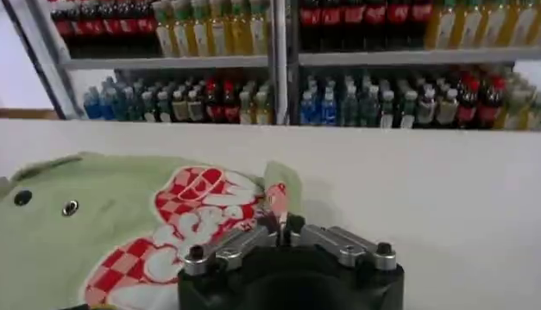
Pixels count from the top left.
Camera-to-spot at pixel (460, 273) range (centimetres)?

19.7 cm.

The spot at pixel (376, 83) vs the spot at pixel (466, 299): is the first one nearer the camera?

No.

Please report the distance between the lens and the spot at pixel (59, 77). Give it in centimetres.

Approximately 124.9 cm.

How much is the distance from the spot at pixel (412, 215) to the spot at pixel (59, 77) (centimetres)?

Around 149.8 cm.

